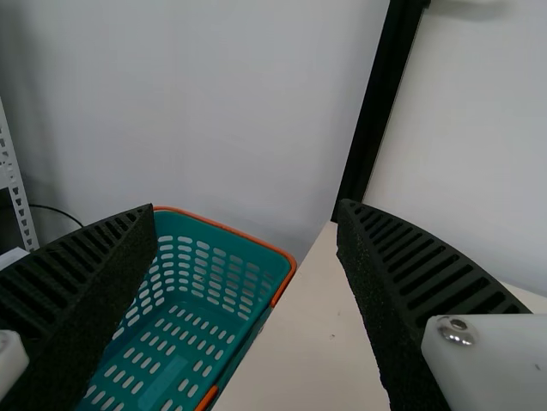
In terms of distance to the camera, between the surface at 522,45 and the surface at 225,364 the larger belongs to the surface at 522,45.
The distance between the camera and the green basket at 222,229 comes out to 57cm.
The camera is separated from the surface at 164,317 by 62cm.
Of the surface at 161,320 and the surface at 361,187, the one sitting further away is the surface at 161,320.
